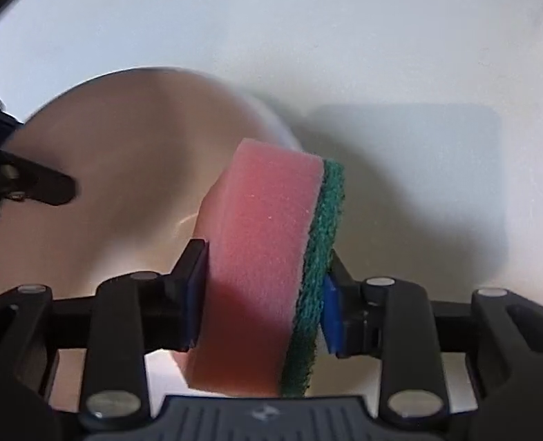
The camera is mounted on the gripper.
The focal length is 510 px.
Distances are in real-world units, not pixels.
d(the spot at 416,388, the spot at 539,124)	11 in.
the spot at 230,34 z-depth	13 in.
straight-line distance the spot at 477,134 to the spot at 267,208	8 in.
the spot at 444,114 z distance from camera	12 in.
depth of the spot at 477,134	11 in.
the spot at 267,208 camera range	5 in.
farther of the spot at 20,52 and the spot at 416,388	The spot at 20,52.
